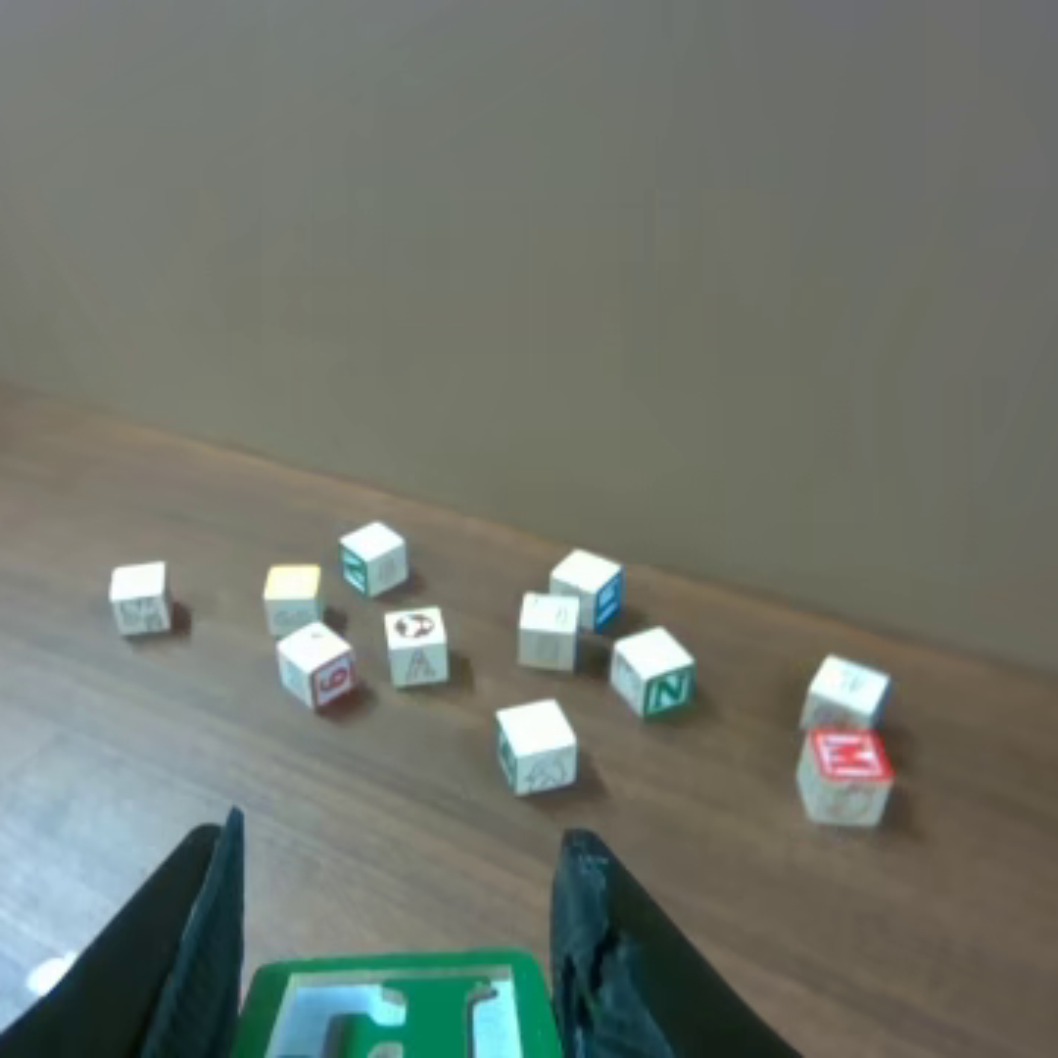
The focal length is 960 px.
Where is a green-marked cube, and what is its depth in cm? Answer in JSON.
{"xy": [389, 1012], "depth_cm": 8.7}
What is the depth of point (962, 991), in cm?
36.4
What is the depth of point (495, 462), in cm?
62.7
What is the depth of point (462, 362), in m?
0.599
